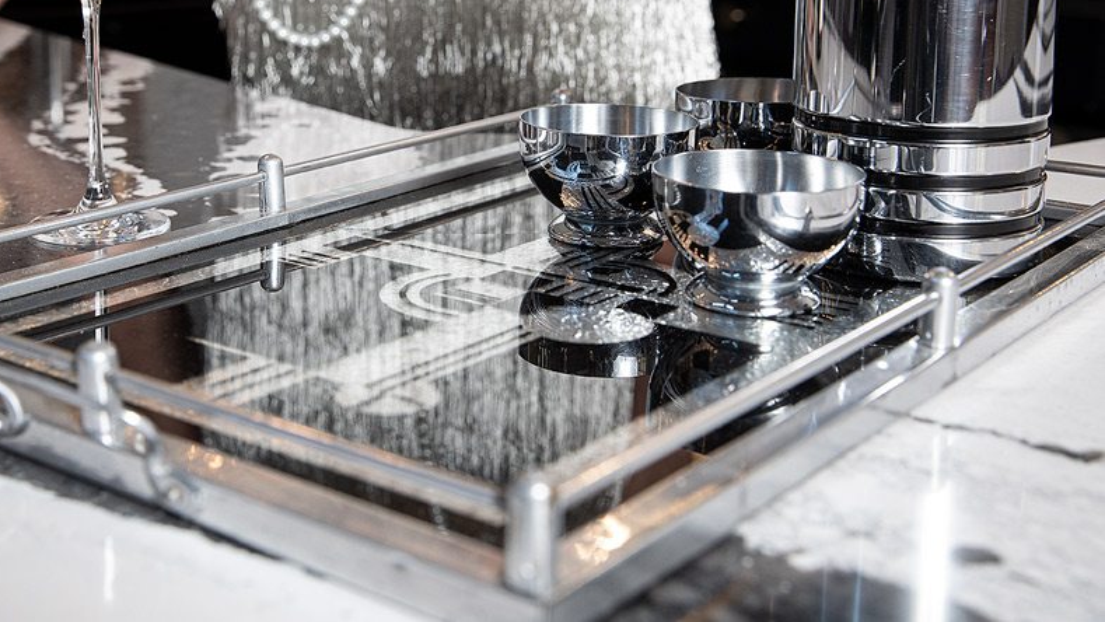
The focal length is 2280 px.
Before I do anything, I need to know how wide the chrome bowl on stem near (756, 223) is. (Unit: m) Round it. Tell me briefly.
Measured across, the chrome bowl on stem near (756, 223) comes to 0.07 m.
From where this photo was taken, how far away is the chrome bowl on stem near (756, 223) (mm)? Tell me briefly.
The chrome bowl on stem near (756, 223) lies at roughly 778 mm from the camera.
